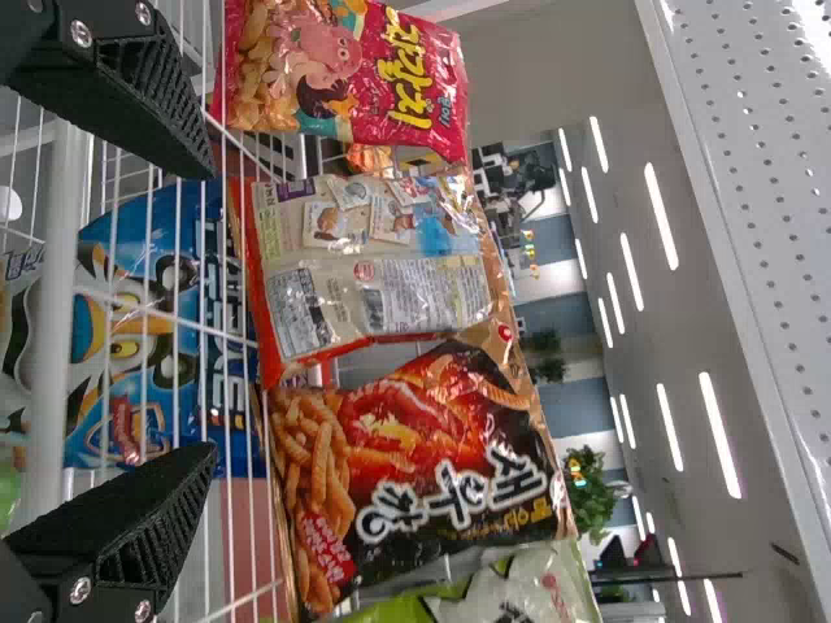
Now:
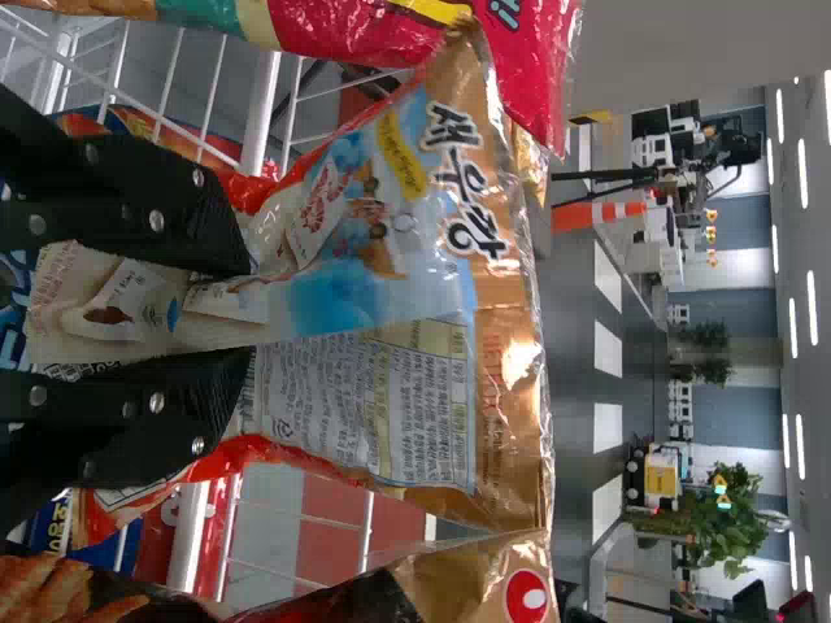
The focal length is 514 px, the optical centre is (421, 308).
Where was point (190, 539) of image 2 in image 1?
hidden
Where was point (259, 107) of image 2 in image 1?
[301, 168]
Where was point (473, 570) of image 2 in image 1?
[486, 328]
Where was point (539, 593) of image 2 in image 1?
[510, 331]
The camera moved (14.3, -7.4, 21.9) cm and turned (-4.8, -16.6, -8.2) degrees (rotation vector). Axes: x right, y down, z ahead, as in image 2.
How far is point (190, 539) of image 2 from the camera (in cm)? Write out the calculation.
Same point in image 1: hidden, so can't triangulate
Estimated depth ≈ 23.5 cm
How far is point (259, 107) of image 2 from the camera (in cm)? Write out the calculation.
Same point in image 1: (301, 168)
Lens distortion: small
Without the rotation = (301, 168) rotated by (4.8, 16.6, 8.2) degrees = (475, 118)
Parallax in x = 475 - 259 = 216 px
Pixels from centre = 475 - 421 = 54 px
Depth = (focal length · move right - pixels from centre · move ahead) / parallax = (514 · 14.3 - 54 · 21.9) / 216 = (7350.2 - 1182.6) / 216 = 6167.6 / 216 = 28.6 cm
